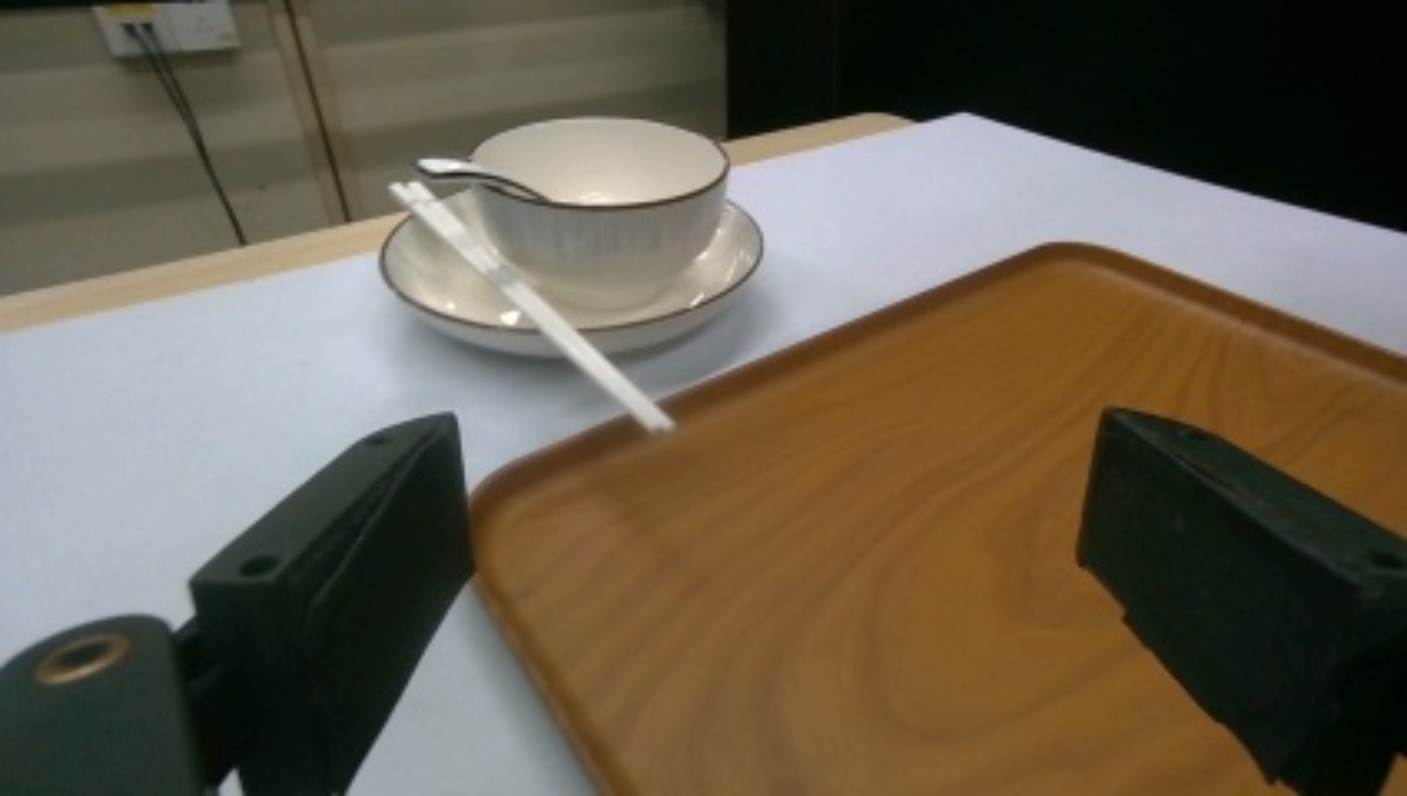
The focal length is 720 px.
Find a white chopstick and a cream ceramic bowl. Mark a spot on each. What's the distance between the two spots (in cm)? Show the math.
White chopstick: at (519, 290), depth ≈ 29.6 cm
Cream ceramic bowl: at (602, 240), depth ≈ 28.7 cm
Offset across the image ≈ 4.0 cm
Depth offset = 29.6 - 28.7 = 0.9 cm
Straight-line distance = sqrt(offset across the image^2 + depth offset^2) = sqrt(4.0^2 + 0.9^2) = 4.1 cm
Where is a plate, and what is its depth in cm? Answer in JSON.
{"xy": [443, 290], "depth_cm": 35.1}
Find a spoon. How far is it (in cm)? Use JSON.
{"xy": [436, 167], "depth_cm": 26.6}
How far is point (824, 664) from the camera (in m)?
0.198
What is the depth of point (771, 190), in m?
0.492
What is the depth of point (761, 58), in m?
1.435
